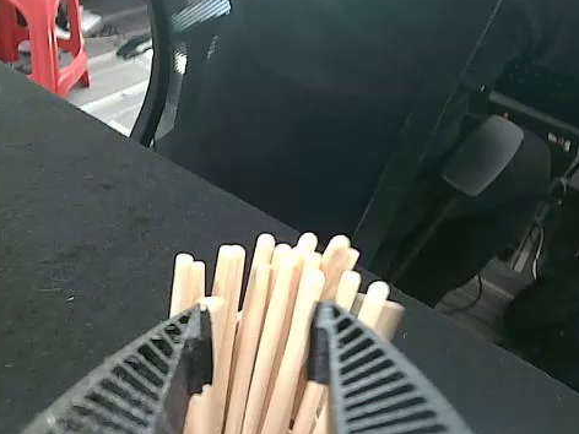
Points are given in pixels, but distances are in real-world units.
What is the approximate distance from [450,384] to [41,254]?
0.922 feet

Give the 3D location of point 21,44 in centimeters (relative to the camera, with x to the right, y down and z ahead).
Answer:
(-69.4, -44.7, 141.2)

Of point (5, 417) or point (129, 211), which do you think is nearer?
point (5, 417)

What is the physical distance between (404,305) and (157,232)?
0.185 metres

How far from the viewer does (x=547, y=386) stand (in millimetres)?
390

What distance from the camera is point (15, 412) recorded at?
0.285m

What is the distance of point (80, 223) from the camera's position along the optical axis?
38.4 cm

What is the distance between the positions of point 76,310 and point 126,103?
1.278 metres

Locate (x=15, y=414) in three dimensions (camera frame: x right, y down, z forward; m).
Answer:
(-0.144, 0.104, 0.285)

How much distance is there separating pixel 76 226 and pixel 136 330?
97mm

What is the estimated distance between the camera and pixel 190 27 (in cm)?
68.3

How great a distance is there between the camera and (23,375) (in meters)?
0.299

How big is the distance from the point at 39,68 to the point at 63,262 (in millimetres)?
1076

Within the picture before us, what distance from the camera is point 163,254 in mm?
382

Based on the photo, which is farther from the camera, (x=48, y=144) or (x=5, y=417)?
(x=48, y=144)

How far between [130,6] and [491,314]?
5.069 ft

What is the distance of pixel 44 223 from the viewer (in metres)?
0.378

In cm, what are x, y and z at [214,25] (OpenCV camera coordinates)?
(-9.4, -24.0, 69.5)

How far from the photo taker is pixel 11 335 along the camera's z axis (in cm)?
31.3

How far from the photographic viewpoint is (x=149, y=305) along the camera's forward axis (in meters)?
0.350
